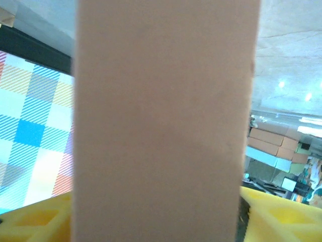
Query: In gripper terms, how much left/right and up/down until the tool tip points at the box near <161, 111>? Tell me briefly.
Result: Slide 1 millimetre to the left and 51 millimetres up.
